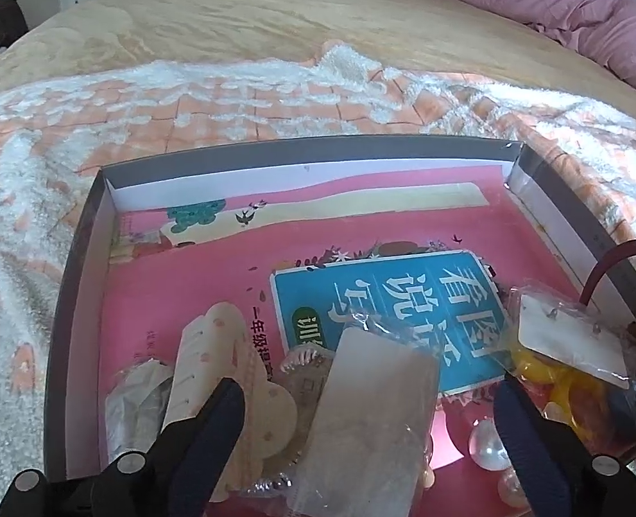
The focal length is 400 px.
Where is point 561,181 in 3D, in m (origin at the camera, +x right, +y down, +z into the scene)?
(0.171, -0.058, 0.240)

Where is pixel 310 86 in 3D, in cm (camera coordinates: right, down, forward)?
(-1.1, -17.4, 37.5)

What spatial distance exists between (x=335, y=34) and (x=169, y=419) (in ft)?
1.95

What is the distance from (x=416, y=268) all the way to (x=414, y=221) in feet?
0.14

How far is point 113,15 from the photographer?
0.69 meters

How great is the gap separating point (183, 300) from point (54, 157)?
210 millimetres

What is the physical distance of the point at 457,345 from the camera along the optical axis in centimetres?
18.3

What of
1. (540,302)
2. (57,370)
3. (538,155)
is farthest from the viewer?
(538,155)

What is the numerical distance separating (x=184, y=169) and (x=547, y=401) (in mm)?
239

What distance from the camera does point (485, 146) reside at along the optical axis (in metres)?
0.27

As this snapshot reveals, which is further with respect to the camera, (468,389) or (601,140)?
(601,140)

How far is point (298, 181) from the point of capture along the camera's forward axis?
25.4 cm

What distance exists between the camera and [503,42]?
0.70 m

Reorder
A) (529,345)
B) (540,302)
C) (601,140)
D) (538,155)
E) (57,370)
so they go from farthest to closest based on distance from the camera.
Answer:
1. (601,140)
2. (538,155)
3. (540,302)
4. (529,345)
5. (57,370)

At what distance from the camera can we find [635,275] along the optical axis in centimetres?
18.2

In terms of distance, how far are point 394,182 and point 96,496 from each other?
24.7 centimetres

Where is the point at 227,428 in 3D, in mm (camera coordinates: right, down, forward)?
(-25, 45, 98)

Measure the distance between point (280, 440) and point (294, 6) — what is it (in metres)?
0.81

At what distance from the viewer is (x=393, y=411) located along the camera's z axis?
0.411ft

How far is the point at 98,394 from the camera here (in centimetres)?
15.5

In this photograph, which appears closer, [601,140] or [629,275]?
[629,275]

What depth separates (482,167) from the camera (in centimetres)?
27.6

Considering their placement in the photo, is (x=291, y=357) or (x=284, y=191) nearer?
(x=291, y=357)
